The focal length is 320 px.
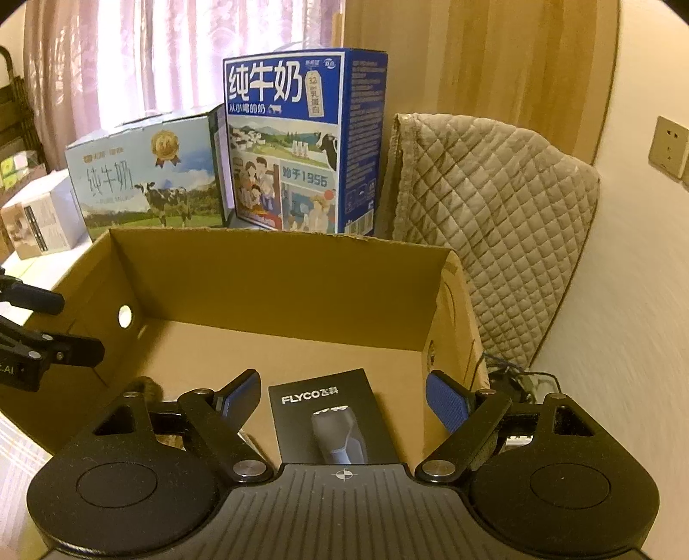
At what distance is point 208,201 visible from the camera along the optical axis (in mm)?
444

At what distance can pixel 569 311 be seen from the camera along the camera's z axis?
0.565 meters

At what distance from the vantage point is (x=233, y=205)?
0.510 metres

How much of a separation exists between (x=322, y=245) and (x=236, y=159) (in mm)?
303

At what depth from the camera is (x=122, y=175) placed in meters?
0.386

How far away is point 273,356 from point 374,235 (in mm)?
290

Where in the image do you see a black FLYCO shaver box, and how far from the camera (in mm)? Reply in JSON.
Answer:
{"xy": [327, 414], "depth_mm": 226}

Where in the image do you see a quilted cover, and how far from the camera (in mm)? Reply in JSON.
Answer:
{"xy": [487, 207], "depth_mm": 476}

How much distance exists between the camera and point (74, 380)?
8.59 inches

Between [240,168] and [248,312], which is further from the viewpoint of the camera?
[240,168]

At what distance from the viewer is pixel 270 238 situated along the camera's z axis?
0.255 m

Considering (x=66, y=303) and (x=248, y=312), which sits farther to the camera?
(x=248, y=312)

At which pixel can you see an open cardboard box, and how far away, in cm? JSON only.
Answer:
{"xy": [276, 276], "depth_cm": 28.1}

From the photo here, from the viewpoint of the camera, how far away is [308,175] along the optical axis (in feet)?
1.292

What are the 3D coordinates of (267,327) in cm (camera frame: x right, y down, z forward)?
(-7.9, 3.0, 32.9)

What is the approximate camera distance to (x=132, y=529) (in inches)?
1.34

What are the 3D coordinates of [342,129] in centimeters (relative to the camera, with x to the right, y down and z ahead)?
(-0.2, -19.1, 33.0)

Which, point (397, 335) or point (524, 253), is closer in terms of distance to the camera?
point (397, 335)

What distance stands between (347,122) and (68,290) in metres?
0.334

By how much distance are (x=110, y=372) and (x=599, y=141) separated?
0.851m
